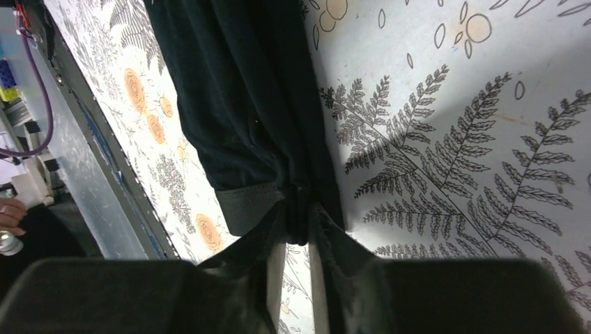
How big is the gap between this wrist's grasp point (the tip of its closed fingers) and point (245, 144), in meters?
0.040

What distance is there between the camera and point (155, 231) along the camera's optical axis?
387 mm

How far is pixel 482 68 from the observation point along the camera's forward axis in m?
0.092

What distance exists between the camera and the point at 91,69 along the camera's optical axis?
0.334 m

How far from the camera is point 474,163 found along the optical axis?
0.103m

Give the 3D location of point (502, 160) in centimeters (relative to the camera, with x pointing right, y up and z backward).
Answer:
(6.6, 0.3, -9.7)

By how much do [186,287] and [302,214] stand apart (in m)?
0.109

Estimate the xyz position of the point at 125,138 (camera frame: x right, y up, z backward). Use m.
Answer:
(-0.194, 0.036, -0.337)

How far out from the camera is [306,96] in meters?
0.135

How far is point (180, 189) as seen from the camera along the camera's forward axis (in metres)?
0.283

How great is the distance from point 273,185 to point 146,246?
0.350m

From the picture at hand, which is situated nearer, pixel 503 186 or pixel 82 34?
pixel 503 186

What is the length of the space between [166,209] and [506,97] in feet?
1.055

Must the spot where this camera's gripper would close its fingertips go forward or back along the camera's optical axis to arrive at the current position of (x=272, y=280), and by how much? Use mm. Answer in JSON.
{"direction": "back", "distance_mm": 66}

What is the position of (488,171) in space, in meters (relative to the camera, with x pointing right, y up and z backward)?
(0.064, 0.000, -0.101)

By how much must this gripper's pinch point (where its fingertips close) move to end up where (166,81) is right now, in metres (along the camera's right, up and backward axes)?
(-0.100, 0.086, -0.079)

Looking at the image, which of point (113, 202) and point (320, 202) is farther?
point (113, 202)

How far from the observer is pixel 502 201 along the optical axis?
0.102 m

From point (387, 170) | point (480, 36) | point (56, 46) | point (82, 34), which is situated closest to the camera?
point (480, 36)

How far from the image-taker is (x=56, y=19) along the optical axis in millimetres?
354

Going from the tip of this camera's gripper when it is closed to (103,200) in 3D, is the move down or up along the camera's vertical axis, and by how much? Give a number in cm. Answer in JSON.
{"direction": "down", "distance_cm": 3.5}

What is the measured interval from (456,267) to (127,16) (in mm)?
284

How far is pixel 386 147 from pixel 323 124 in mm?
32

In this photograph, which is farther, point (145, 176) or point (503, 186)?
point (145, 176)

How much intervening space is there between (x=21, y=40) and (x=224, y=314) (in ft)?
2.334

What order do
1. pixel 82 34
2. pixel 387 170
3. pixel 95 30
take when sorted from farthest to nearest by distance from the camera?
1. pixel 82 34
2. pixel 95 30
3. pixel 387 170

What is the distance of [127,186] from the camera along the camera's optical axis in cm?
40.1
